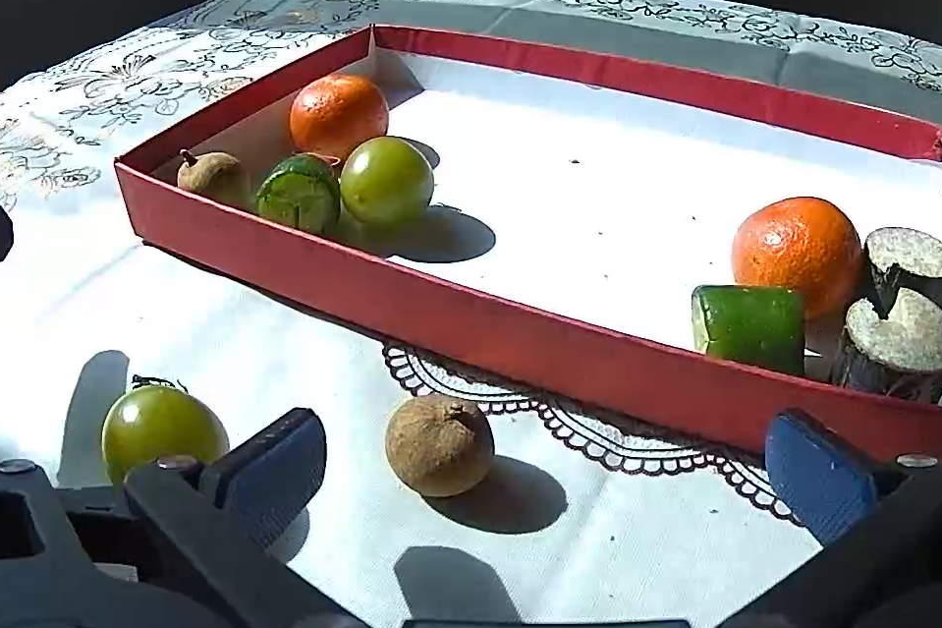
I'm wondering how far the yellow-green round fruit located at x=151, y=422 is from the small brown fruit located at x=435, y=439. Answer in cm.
6.9 centimeters

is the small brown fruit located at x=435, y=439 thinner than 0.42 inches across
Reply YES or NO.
NO

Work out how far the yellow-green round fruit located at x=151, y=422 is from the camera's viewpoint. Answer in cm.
15.4 centimeters

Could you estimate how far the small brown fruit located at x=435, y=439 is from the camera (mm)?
166 millimeters

